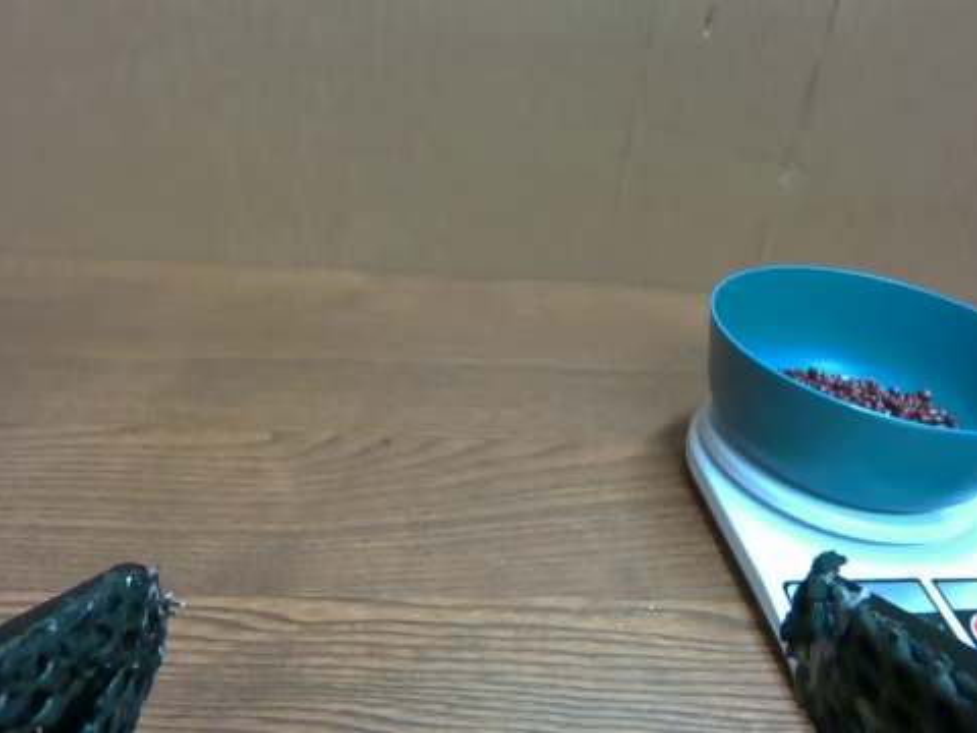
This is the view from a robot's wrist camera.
1. The gripper tips — how far from the blue bowl near column 853, row 324? Give it in inches. Leave out the unit.
15.3
2. The gripper tips — how far from the white scale near column 953, row 562? Give it in inches. Leave out the unit.
12.3
